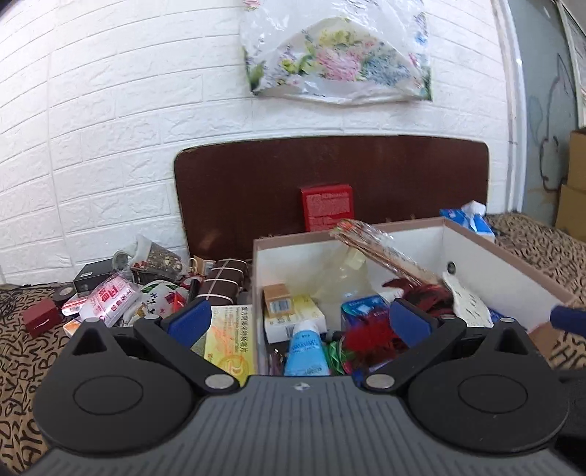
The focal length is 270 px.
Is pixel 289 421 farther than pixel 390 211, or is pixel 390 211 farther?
pixel 390 211

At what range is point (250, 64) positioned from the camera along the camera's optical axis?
0.366 metres

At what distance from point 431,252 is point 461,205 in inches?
12.94

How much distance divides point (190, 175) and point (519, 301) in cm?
49.6

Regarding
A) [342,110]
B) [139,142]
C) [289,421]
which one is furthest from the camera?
[342,110]

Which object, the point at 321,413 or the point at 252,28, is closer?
the point at 321,413

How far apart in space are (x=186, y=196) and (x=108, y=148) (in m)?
0.179

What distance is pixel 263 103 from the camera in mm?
434

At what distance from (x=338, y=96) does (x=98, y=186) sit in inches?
18.45

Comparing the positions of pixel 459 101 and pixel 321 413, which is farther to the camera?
pixel 459 101

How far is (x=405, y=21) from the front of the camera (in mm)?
386

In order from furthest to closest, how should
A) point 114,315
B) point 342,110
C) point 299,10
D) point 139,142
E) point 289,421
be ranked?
point 342,110 > point 139,142 > point 299,10 > point 114,315 > point 289,421

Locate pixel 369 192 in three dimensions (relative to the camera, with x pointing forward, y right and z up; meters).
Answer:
(0.513, 0.133, 0.093)

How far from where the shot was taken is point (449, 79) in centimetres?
50.8

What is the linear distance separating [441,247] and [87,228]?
0.612 m

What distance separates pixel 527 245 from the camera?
1.532 ft

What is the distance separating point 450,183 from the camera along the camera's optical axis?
0.556 m

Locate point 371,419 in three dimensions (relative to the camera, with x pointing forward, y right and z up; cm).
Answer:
(4.8, 1.5, -3.8)

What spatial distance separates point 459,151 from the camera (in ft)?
1.762

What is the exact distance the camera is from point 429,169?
0.530m

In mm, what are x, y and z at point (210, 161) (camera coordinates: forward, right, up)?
(429, -150, 132)

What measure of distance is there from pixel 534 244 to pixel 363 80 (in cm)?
52.8

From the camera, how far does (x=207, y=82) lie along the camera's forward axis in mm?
395
